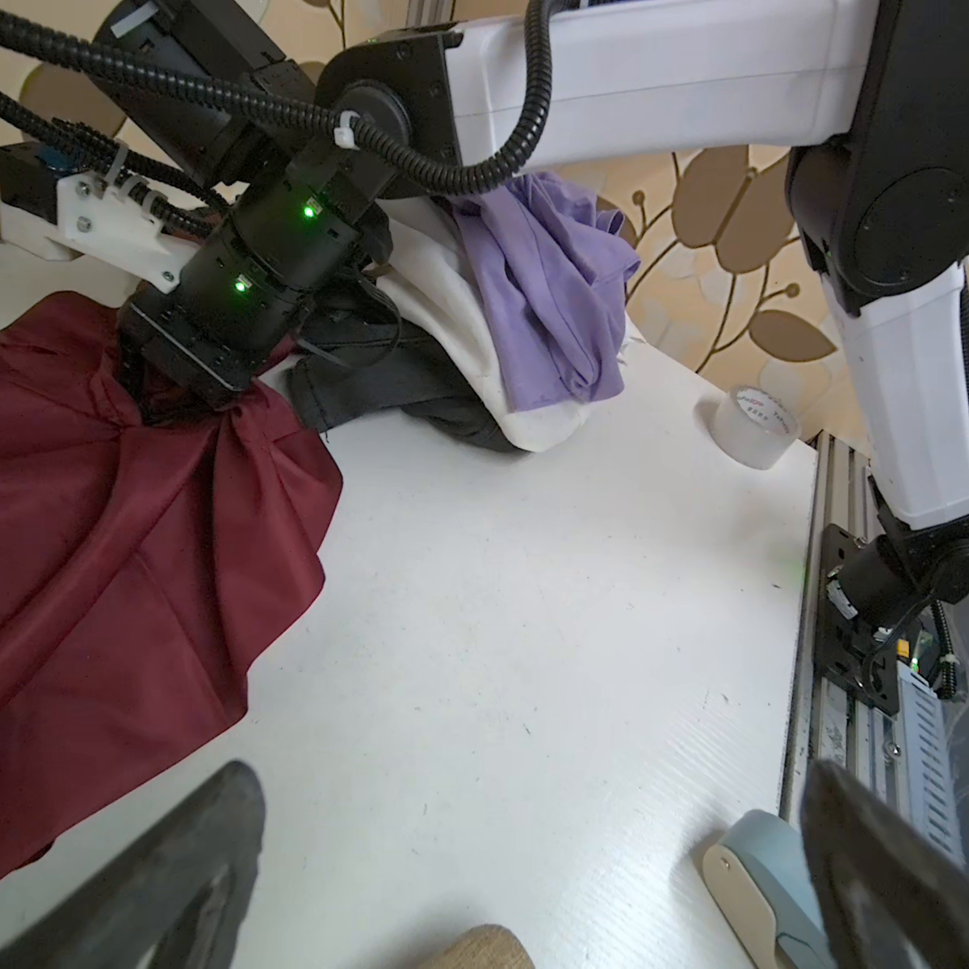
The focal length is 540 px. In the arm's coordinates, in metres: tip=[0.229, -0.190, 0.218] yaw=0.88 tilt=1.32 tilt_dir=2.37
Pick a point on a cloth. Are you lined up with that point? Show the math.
Cloth: pixel (38, 570)
Going straight down, the gripper lands: below the image
Offset right in the image: about -0.194 m
Offset up in the image: about 0.136 m
Image right, in the arm's axes = (cos(yaw), sin(yaw)) = (cos(0.88), sin(0.88)) = (0.637, 0.771)
Image up, in the arm's axes = (-sin(yaw), cos(yaw)) = (-0.771, 0.637)
Move = offset right * image right + offset up * image up = -0.194 * (0.637, 0.771) + 0.136 * (-0.771, 0.637) = (-0.228, -0.063) m
New position = tip + move = (0.229, -0.190) + (-0.228, -0.063) = (0.001, -0.253) m
Distance to move = sqrt((-0.228)^2 + (-0.063)^2) = 0.237 m
Lined up (within 0.02 m)? 0.237 >= 0.02, so no
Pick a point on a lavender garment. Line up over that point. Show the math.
Lavender garment: pixel (555, 264)
Going straight down, the gripper lands: below the image
Offset right in the image: about 0.037 m
Offset up in the image: about 0.371 m
Image right, in the arm's axes = (cos(yaw), sin(yaw)) = (cos(0.88), sin(0.88)) = (0.637, 0.771)
Image up, in the arm's axes = (-sin(yaw), cos(yaw)) = (-0.771, 0.637)
Move = offset right * image right + offset up * image up = 0.037 * (0.637, 0.771) + 0.371 * (-0.771, 0.637) = (-0.262, 0.265) m
New position = tip + move = (0.229, -0.190) + (-0.262, 0.265) = (-0.033, 0.075) m
Distance to move = sqrt((-0.262)^2 + 0.265^2) = 0.373 m
Lined up already (within 0.02 m)? 0.373 >= 0.02, so no
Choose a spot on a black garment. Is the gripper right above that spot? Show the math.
Black garment: pixel (371, 365)
Going straight down, the gripper lands: below the image
Offset right in the image: about -0.081 m
Offset up in the image: about 0.344 m
Image right, in the arm's axes = (cos(yaw), sin(yaw)) = (cos(0.88), sin(0.88)) = (0.637, 0.771)
Image up, in the arm's axes = (-sin(yaw), cos(yaw)) = (-0.771, 0.637)
Move = offset right * image right + offset up * image up = -0.081 * (0.637, 0.771) + 0.344 * (-0.771, 0.637) = (-0.317, 0.157) m
New position = tip + move = (0.229, -0.190) + (-0.317, 0.157) = (-0.088, -0.033) m
Distance to move = sqrt((-0.317)^2 + 0.157^2) = 0.354 m
Lined up (within 0.02 m)? 0.354 >= 0.02, so no
